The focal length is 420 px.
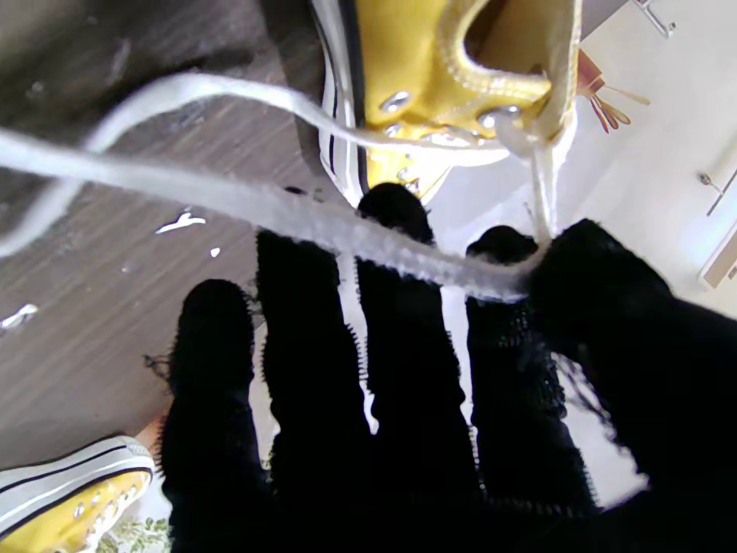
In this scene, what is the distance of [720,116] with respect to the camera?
0.594 meters

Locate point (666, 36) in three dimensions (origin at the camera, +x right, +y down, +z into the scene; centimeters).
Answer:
(42.0, -33.8, 56.6)

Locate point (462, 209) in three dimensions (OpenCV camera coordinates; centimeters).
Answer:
(12.9, -9.1, 56.6)

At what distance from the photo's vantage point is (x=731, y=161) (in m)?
0.602

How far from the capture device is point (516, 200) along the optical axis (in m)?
0.576

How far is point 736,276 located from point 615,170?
0.767 ft

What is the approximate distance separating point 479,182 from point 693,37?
1.232 feet

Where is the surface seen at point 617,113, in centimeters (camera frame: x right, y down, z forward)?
(36.0, -23.5, 58.5)

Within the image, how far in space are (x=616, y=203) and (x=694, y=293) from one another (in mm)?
167

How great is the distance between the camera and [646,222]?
583 millimetres

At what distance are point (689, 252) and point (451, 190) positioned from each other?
36.2 centimetres

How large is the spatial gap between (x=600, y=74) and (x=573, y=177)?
0.474ft

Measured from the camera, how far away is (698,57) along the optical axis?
0.577m

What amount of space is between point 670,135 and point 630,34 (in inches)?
6.10

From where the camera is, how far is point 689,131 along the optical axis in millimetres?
596

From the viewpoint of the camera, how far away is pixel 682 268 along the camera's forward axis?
0.569 meters

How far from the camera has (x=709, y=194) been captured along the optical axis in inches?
23.57

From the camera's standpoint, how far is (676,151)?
0.597m
